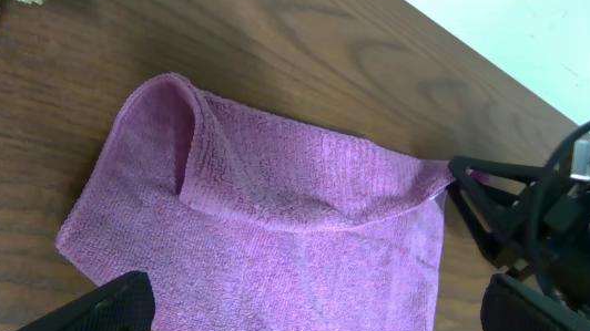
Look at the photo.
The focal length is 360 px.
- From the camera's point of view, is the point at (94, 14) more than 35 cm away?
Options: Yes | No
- No
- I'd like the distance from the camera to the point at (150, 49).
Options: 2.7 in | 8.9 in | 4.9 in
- 8.9 in
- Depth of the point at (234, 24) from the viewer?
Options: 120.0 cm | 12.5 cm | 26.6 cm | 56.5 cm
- 26.6 cm
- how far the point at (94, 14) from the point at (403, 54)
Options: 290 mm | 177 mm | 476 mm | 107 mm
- 290 mm
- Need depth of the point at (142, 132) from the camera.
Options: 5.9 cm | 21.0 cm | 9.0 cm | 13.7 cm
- 21.0 cm
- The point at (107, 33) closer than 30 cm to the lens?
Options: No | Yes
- Yes
